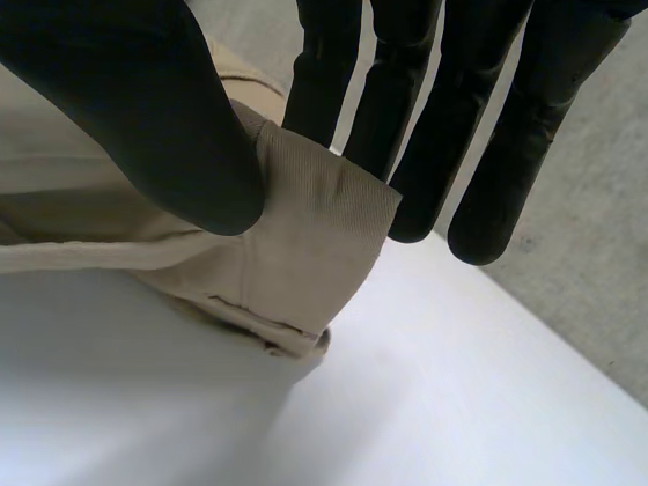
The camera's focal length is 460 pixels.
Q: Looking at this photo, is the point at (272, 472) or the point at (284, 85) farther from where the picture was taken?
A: Probably the point at (284, 85).
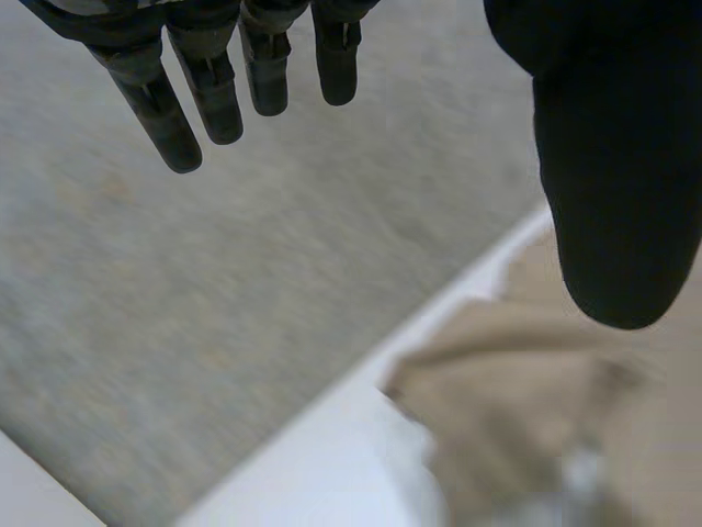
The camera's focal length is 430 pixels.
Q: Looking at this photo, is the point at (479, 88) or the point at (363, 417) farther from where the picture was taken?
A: Probably the point at (479, 88).
